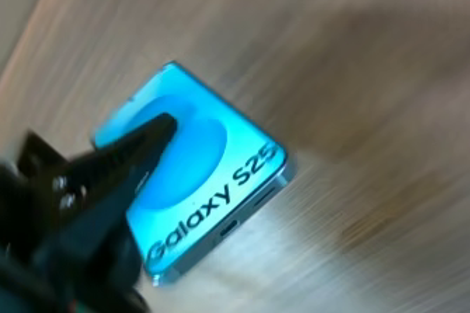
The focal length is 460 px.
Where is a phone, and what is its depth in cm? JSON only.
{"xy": [225, 170], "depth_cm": 17.6}
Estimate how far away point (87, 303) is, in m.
0.20
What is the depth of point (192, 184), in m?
0.18
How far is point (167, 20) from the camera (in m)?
0.40
